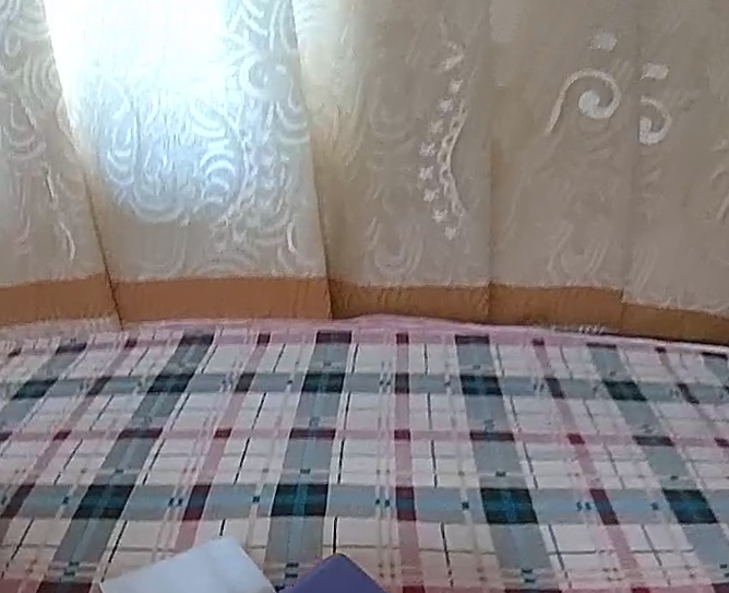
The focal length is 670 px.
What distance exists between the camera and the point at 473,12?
36.5cm

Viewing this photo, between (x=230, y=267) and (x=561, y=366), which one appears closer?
(x=561, y=366)

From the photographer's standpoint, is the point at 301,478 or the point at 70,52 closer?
the point at 301,478

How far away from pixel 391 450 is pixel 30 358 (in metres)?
0.252

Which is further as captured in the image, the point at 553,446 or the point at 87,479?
the point at 553,446

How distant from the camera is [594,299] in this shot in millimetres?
435

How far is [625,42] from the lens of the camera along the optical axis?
36.5 cm

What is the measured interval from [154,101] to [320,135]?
0.101 m

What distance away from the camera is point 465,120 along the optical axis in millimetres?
393

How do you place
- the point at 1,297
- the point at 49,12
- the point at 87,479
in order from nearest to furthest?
the point at 87,479
the point at 49,12
the point at 1,297

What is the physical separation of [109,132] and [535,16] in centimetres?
26.0

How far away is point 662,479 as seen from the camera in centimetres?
27.4

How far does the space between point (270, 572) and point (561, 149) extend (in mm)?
303

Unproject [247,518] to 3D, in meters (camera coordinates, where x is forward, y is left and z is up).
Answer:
(0.243, 0.045, -0.084)

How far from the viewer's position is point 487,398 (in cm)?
34.2

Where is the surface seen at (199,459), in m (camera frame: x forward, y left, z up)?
(0.284, 0.073, -0.070)

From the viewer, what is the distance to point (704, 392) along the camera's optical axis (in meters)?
0.360

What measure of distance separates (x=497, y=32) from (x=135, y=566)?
0.335 meters

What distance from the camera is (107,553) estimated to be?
222 millimetres

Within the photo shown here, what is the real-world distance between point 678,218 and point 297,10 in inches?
10.59

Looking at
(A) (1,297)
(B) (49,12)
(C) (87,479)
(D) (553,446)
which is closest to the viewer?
(C) (87,479)

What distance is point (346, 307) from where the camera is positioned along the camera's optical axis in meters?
0.440

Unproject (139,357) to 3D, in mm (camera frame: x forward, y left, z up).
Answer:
(388, 135, -33)
